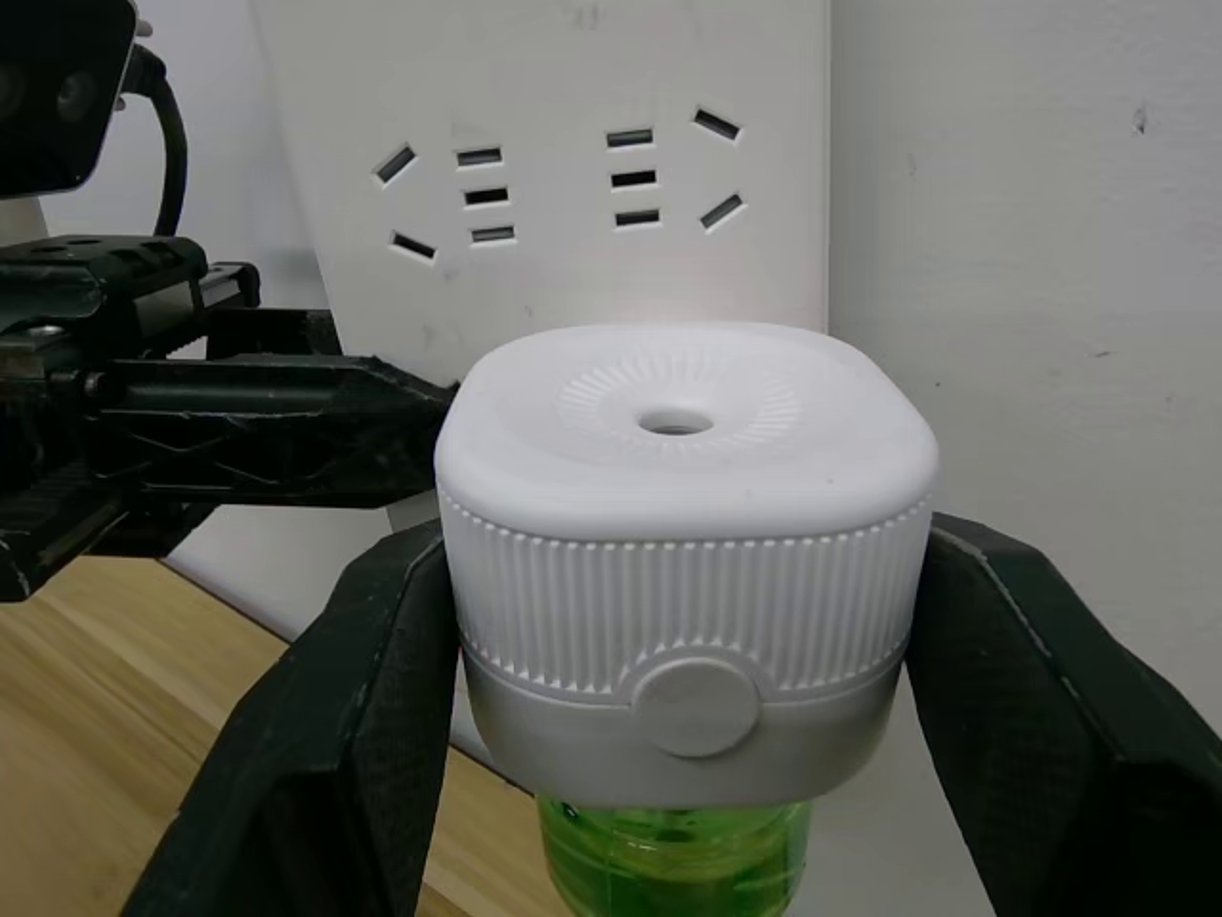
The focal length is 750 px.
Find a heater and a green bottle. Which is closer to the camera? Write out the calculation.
Heater: pixel (684, 554), depth ≈ 6.9 cm
Green bottle: pixel (669, 853), depth ≈ 9.4 cm
Depths: 6.9 < 9.4
Closer to the camera: heater
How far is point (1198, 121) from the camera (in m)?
0.119
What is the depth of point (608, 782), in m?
0.083
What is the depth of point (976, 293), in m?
0.148
